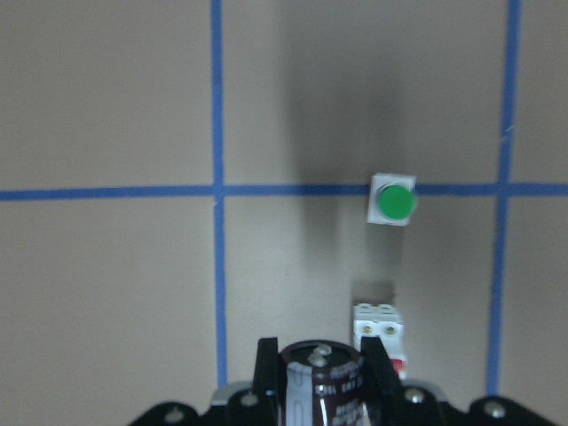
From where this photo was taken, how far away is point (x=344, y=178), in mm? ~337 millimeters.
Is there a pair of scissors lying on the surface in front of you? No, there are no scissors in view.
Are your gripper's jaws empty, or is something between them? Something is between them
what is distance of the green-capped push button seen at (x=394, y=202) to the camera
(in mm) ~305 millimeters.
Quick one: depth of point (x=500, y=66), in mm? ~316 millimeters.
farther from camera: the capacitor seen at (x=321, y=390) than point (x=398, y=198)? No.
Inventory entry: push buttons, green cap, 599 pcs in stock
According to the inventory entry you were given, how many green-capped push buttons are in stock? 599 pcs
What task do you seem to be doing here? Picking up or moving small electrical parts
